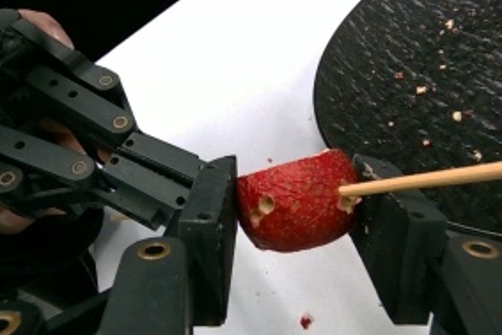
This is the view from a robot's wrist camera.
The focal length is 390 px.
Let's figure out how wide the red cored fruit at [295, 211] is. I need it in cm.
2.4

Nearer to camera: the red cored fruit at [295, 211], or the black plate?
red cored fruit

